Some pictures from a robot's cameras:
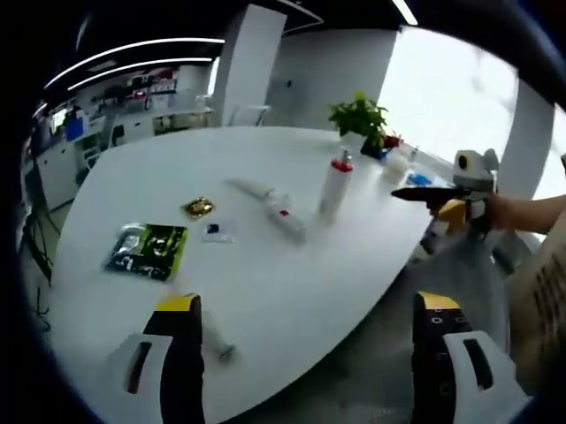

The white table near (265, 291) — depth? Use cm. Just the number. 24.6
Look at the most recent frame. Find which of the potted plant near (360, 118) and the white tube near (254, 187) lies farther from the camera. potted plant
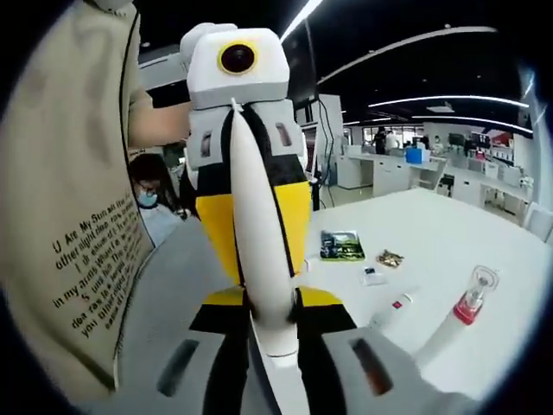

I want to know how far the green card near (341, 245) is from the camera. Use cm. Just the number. 48.4
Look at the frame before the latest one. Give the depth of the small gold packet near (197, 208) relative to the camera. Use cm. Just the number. 35.2
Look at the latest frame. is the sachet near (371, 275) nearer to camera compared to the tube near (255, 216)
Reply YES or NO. NO.
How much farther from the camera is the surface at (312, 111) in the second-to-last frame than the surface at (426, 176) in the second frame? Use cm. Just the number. 70.5
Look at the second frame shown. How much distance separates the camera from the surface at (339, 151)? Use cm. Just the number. 401.8
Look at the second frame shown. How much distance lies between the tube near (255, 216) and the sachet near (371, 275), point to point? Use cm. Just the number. 37.7
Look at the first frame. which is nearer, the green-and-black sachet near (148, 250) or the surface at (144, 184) green-and-black sachet near (148, 250)
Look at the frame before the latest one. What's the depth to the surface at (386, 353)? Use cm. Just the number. 18.5
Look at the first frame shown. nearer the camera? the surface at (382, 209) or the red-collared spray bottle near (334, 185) red-collared spray bottle near (334, 185)
